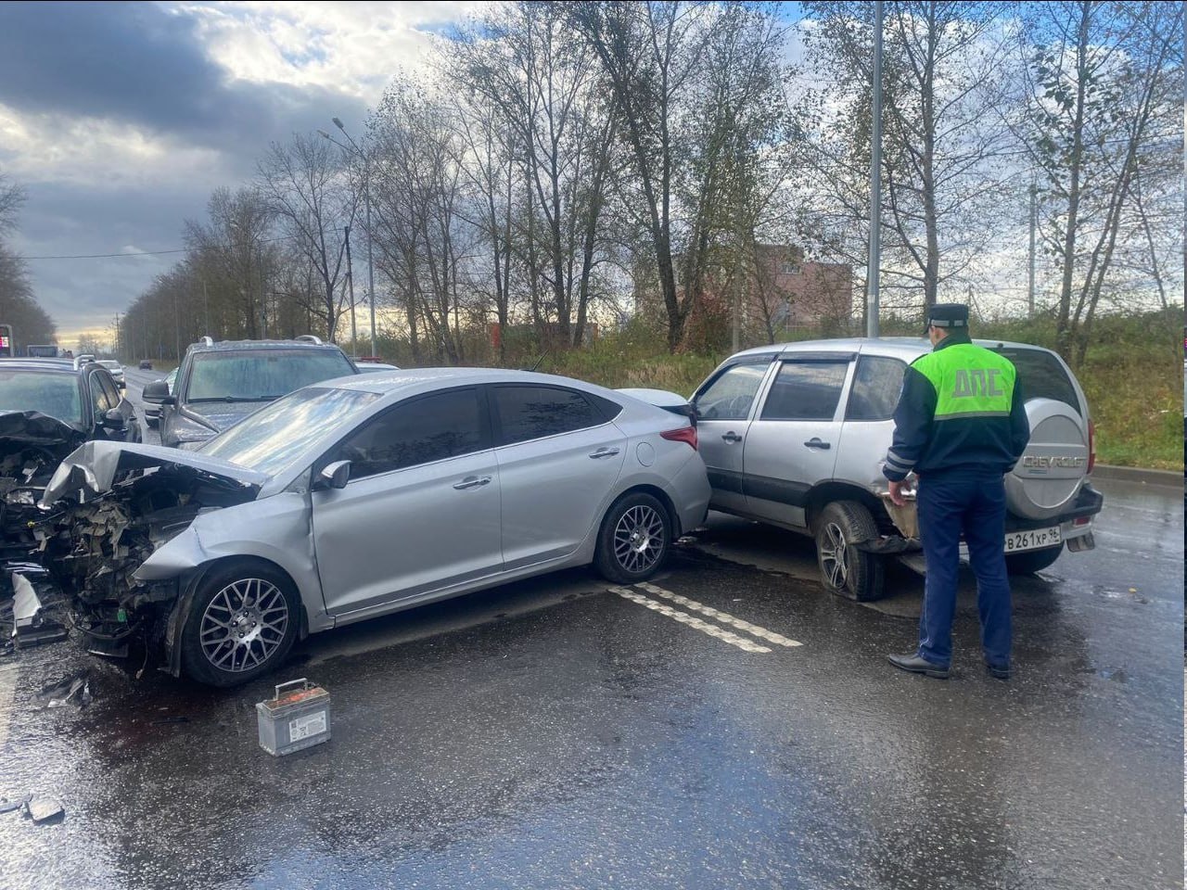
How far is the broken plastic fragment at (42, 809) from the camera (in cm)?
375.6
